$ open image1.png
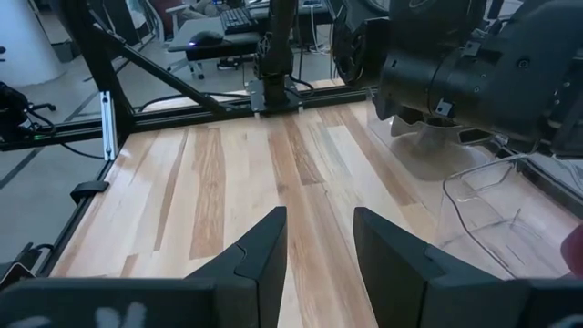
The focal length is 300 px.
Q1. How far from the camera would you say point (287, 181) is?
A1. Around 51.5 cm.

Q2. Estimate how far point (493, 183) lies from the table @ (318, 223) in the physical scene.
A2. ~29.5 cm

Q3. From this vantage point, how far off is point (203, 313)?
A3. Maybe 3.7 cm.

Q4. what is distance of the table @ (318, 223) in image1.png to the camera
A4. Maybe 43.2 cm.

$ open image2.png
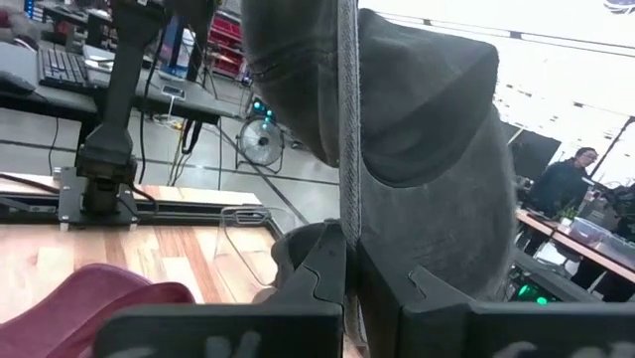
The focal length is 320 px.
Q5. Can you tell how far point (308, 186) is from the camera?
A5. I'd estimate 387.1 cm.

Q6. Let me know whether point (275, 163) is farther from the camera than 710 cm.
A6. no

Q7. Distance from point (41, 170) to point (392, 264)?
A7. Estimated: 275.3 cm.

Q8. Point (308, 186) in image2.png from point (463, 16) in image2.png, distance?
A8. About 281.3 cm.

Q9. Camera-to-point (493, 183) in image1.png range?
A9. Roughly 47.5 cm from the viewpoint.

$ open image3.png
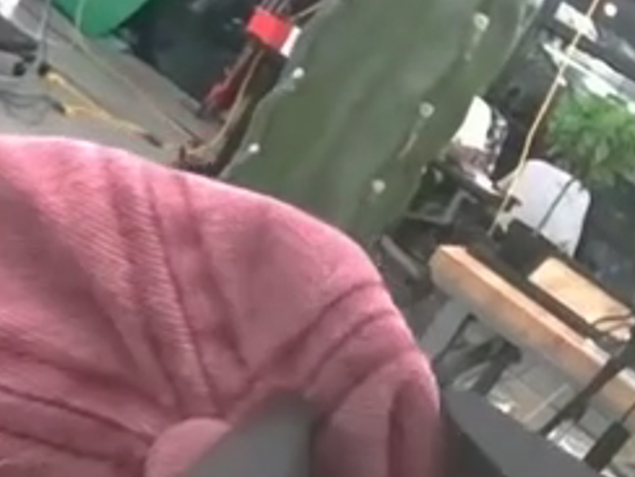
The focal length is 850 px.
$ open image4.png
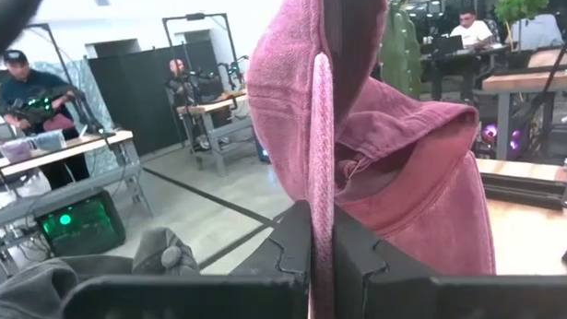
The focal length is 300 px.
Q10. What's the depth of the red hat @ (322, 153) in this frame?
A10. It's 9.0 cm away.

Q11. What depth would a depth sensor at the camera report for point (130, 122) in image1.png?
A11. It's about 69.3 cm away.

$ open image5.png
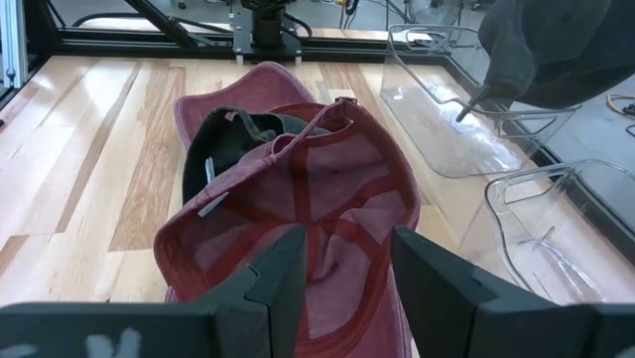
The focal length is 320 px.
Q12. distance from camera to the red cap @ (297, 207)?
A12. It's about 30.3 cm away.

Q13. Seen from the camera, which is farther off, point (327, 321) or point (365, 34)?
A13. Point (365, 34) is further.

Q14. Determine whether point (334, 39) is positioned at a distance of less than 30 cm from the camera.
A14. no

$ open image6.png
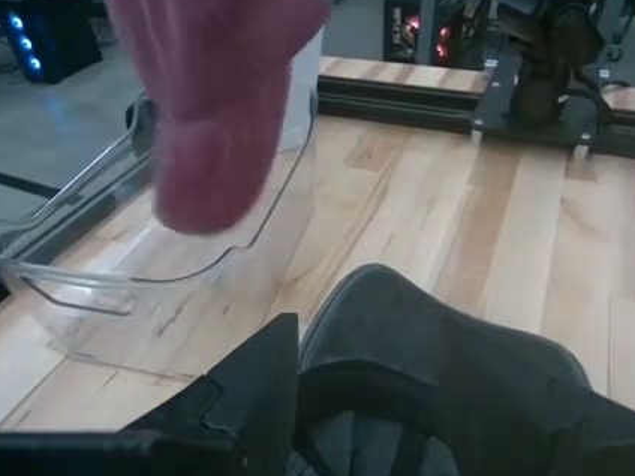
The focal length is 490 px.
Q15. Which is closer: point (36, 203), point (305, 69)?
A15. The closer one is point (305, 69).

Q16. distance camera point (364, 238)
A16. 42.8 cm or so.

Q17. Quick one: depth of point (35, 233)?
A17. Roughly 43.3 cm.

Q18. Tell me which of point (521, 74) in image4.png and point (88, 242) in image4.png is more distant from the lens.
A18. Point (88, 242) in image4.png is more distant.

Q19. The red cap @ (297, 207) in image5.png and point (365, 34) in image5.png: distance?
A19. It comes to 57.1 cm.

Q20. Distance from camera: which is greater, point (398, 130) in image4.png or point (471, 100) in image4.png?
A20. That's point (471, 100) in image4.png.

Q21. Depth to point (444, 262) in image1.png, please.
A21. Around 6.4 cm.

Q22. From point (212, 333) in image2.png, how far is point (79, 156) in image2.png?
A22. roughly 63.7 cm

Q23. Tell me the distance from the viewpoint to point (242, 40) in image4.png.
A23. Somewhere near 415.9 cm.

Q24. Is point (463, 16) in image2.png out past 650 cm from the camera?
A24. no

